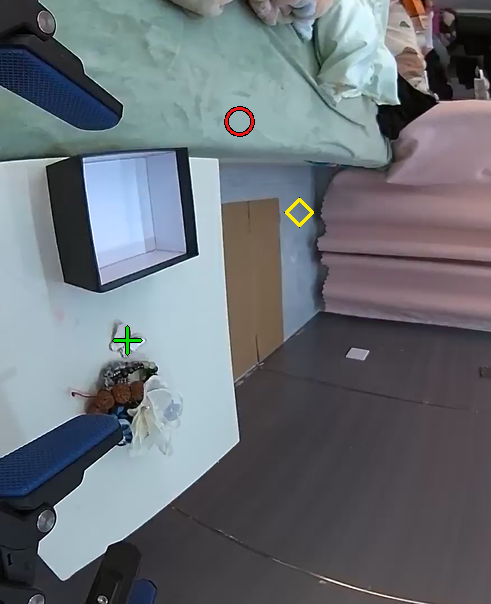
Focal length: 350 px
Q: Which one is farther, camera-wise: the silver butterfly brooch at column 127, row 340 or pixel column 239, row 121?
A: pixel column 239, row 121
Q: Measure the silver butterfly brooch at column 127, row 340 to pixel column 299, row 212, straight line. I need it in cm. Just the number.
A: 141.5
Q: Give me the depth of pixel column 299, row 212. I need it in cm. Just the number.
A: 160.8
